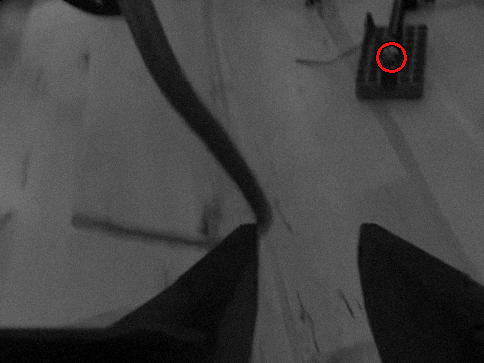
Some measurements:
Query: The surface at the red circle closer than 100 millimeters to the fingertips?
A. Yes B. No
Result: B. No
